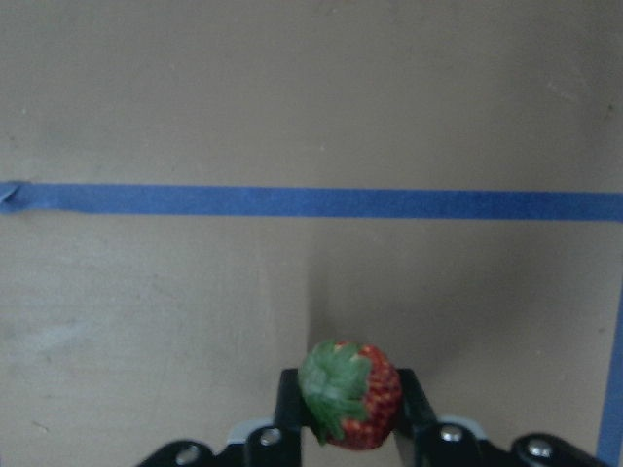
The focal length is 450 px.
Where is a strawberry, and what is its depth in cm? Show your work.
Location: (351, 391)
Edges: (302, 395), (401, 395)
Apparent size = 401 - 302 = 99 px
Real size ≈ 3.0 cm
Distance = focal length × real size / apparent size = 450 × 3.0 / 99 = 13.6 cm
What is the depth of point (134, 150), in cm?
15.0
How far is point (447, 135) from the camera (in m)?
0.151
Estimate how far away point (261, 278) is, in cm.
15.8
